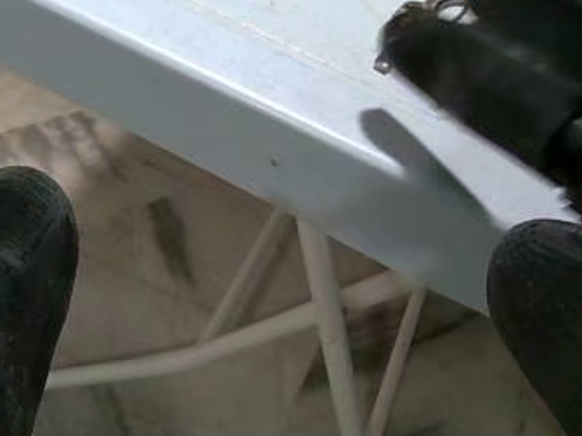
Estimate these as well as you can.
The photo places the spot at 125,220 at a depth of one hundred one centimetres.
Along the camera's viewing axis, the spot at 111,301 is ninety-three centimetres out.
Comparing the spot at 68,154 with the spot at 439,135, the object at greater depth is the spot at 68,154.
